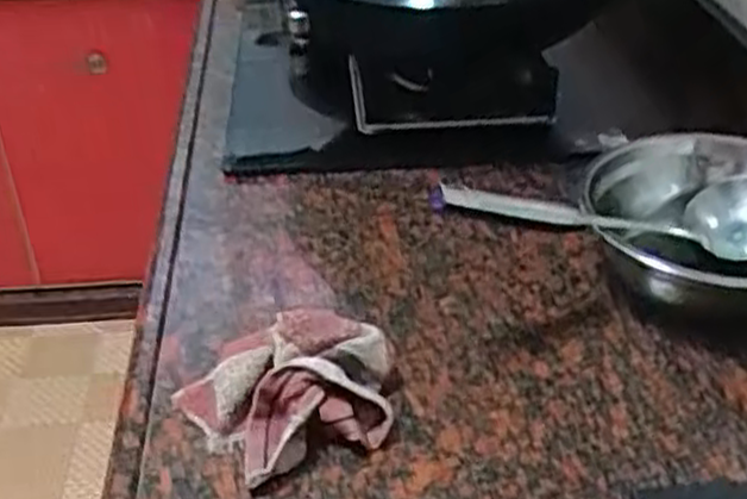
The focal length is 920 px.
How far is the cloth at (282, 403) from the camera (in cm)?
62.7
